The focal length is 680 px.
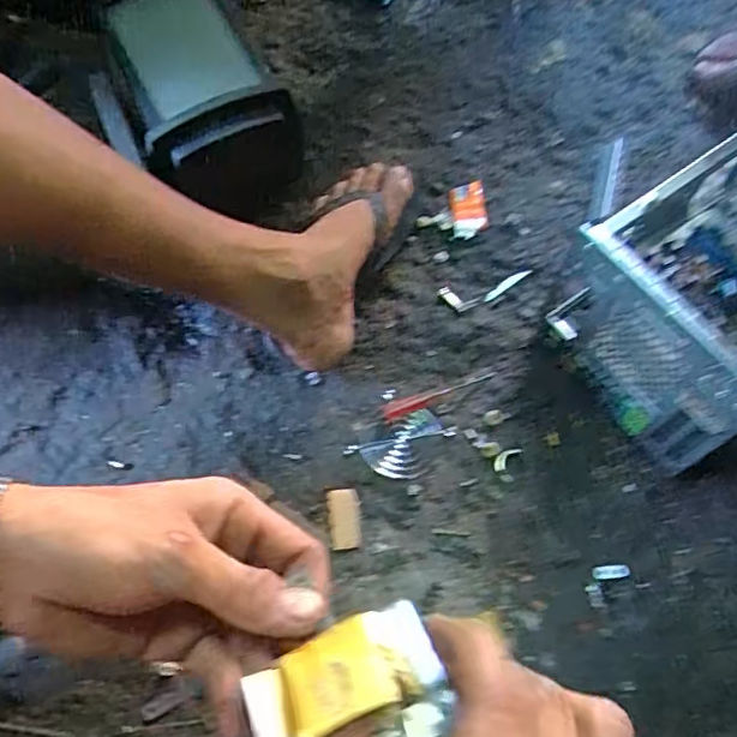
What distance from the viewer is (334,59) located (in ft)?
2.78

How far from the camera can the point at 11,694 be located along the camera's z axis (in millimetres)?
542

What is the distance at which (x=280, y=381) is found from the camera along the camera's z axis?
654 millimetres

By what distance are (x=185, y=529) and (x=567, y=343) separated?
0.47m

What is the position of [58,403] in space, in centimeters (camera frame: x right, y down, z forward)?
(-29.6, 3.4, 64.5)

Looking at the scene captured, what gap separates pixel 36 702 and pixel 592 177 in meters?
0.74

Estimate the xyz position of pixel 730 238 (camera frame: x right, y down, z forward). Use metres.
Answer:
(0.390, -0.140, 0.729)

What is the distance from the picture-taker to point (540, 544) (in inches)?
23.74

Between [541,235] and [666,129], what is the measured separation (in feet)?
0.76

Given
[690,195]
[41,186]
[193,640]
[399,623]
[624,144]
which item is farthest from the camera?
[624,144]

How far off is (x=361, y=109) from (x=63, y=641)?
0.71 meters

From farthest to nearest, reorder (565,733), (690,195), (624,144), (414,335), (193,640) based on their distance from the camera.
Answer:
(624,144) → (414,335) → (690,195) → (193,640) → (565,733)

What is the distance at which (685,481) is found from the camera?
636mm

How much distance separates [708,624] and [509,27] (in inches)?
28.36

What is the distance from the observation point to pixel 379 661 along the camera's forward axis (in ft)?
0.76

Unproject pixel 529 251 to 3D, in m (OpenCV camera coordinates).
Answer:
(0.175, -0.127, 0.731)

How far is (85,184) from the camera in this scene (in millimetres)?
480

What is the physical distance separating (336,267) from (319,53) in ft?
1.27

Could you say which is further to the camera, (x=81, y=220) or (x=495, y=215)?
(x=495, y=215)

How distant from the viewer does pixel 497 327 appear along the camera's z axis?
0.69 m

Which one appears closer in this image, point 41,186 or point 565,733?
point 565,733

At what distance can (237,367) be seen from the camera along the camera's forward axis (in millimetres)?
654

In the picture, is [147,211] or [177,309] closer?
[147,211]
